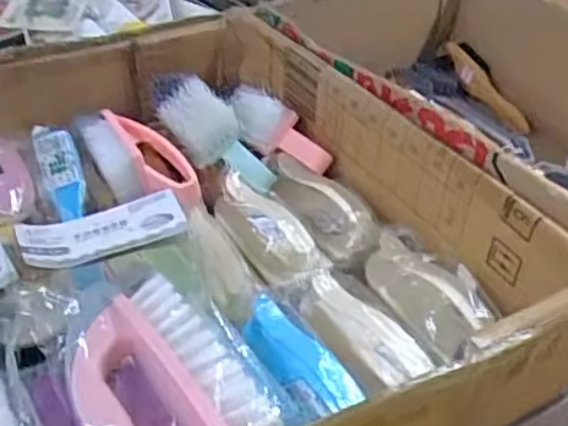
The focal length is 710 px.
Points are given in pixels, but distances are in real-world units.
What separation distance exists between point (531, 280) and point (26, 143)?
0.465 metres

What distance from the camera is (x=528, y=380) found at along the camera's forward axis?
46.4cm

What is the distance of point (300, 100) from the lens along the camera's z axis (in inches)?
27.89

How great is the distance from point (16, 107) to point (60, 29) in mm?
176

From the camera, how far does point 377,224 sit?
24.66 inches

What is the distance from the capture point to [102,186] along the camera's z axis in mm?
657

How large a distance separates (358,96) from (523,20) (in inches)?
14.48

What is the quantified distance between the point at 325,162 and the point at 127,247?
0.831 feet

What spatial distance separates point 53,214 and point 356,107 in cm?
28.1

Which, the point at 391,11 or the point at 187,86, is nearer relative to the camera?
the point at 187,86

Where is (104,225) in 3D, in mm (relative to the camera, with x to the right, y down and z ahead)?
(-129, 9, 511)

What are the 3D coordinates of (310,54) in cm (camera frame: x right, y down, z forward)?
(2.6, -15.5, 69.6)

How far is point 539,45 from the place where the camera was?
2.905 ft

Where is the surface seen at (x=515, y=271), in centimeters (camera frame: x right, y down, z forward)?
(17.1, 4.3, 52.6)

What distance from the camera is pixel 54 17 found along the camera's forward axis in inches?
35.37

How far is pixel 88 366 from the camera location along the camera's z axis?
0.420 metres

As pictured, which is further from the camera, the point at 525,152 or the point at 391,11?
the point at 391,11

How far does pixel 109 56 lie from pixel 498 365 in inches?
20.49

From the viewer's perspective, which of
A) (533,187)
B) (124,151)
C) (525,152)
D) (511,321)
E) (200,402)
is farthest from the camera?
(525,152)

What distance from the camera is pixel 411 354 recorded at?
1.658 ft

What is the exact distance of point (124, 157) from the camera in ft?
2.122

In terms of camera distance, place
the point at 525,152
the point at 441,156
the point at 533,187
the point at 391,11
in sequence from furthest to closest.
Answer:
the point at 391,11, the point at 525,152, the point at 441,156, the point at 533,187
